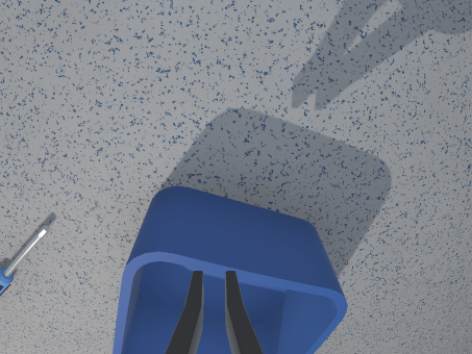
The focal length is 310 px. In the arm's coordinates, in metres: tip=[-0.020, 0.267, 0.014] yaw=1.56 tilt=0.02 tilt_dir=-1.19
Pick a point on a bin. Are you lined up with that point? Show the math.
Bin: pixel (218, 249)
Spot straight below the gripper: (216, 191)
Error right in the picture ≈ 0.001 m
Error up in the picture ≈ -0.003 m
Picture right, in the arm's axes = (cos(yaw), sin(yaw)) = (cos(1.56), sin(1.56)) = (0.011, 1.000)
Picture up, in the arm's axes = (-sin(yaw), cos(yaw)) = (-1.000, 0.011)
Move = error right × picture right + error up × picture up = 0.001 × (0.011, 1.000) + (-0.003) × (-1.000, 0.011) = (0.003, 0.001) m
Target = tip + move = (-0.020, 0.267) + (0.003, 0.001) = (-0.017, 0.268) m
Length of the move = √(0.003² + 0.001²) = 0.003 m
Lined up (within 0.02 m)? 0.003 < 0.02, so yes
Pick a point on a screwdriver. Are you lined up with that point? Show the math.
Screwdriver: pixel (5, 274)
Spot straight below the gripper: (216, 191)
Error right in the picture ≈ -0.192 m
Error up in the picture ≈ -0.079 m
Picture right, in the arm's axes = (cos(yaw), sin(yaw)) = (cos(1.56), sin(1.56)) = (0.011, 1.000)
Picture up, in the arm's axes = (-sin(yaw), cos(yaw)) = (-1.000, 0.011)
Move = error right × picture right + error up × picture up = -0.192 × (0.011, 1.000) + (-0.079) × (-1.000, 0.011) = (0.077, -0.193) m
Target = tip + move = (-0.020, 0.267) + (0.077, -0.193) = (0.057, 0.074) m
Length of the move = √(0.077² + (-0.193)²) = 0.208 m
Lined up (within 0.02 m)? 0.208 ≥ 0.02, so no
